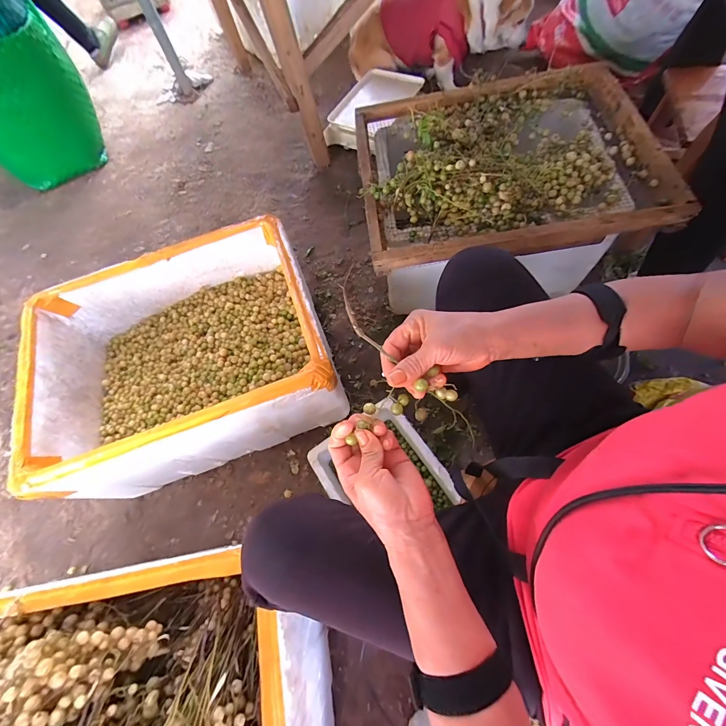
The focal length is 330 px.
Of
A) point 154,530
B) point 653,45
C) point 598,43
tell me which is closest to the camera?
point 154,530

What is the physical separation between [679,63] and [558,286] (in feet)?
1.97

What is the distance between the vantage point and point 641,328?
0.31m

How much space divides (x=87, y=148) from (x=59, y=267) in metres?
0.49

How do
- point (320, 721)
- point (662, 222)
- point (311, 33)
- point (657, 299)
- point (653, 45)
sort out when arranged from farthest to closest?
1. point (311, 33)
2. point (653, 45)
3. point (662, 222)
4. point (320, 721)
5. point (657, 299)

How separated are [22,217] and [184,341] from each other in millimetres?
1033

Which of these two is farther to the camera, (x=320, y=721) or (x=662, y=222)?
(x=662, y=222)

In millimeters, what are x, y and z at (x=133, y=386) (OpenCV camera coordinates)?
(-546, 56, 792)

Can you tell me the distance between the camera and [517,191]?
64.4cm

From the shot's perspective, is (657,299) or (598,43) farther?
(598,43)

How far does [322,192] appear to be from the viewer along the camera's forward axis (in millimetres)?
1150

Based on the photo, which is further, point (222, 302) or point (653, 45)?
point (653, 45)

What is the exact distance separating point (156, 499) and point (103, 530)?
0.414 ft

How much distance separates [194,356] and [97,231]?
0.81 metres

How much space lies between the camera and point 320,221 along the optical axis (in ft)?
3.63

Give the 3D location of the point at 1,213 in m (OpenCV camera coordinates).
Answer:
(-1.316, -0.542, 1.214)

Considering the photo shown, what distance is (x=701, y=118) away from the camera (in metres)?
0.74

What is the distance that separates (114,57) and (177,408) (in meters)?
1.87

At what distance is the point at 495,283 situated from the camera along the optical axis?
0.50m

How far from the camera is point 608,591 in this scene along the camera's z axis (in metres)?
0.19

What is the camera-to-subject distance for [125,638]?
449 millimetres

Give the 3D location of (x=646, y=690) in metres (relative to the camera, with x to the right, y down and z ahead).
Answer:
(0.130, 0.151, 0.153)

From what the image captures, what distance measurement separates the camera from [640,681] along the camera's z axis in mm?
156
